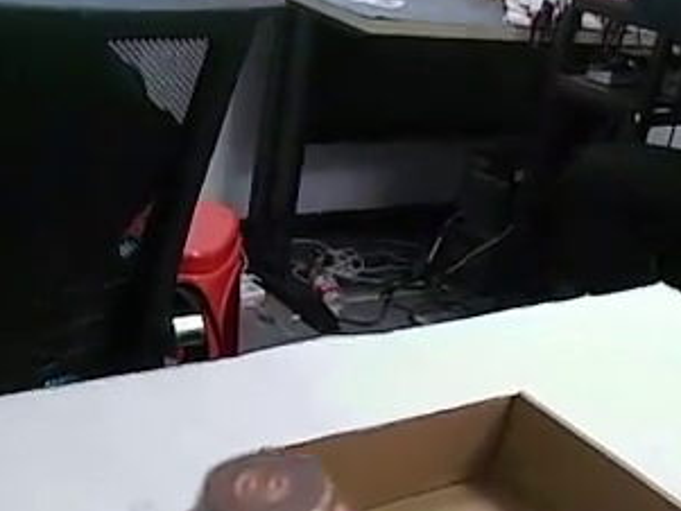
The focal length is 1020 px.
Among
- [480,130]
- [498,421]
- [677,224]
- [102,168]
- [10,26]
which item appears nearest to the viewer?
[498,421]

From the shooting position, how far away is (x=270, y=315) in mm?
2703

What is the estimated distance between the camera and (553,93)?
96.41 inches

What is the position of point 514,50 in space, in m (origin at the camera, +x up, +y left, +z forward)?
(0.567, -0.485, 2.925)

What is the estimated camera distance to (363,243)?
10.363 feet

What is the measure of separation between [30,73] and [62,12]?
1.69 inches

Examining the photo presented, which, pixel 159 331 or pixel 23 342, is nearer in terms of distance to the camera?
pixel 23 342

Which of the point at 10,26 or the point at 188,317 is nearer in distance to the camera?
the point at 10,26

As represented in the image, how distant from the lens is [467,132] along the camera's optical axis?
3.024 m

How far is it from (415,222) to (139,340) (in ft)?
7.785

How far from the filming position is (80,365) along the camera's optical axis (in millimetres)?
862

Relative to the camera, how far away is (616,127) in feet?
7.795

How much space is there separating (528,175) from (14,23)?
217.4cm

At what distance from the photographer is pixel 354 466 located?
450 millimetres

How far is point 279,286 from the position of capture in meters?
2.795

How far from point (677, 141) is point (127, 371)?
5.872 feet

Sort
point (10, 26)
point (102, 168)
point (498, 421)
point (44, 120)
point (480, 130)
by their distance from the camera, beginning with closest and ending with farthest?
point (498, 421)
point (10, 26)
point (44, 120)
point (102, 168)
point (480, 130)

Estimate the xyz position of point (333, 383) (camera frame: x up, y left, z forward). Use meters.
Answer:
(-0.073, 0.004, 0.582)

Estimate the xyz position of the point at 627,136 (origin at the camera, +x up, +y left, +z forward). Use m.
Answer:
(0.260, -0.634, 2.305)

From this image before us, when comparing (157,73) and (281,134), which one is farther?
(281,134)

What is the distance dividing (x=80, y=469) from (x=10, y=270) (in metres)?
0.291

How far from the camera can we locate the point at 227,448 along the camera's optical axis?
0.506 m

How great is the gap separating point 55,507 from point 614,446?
30.4 cm
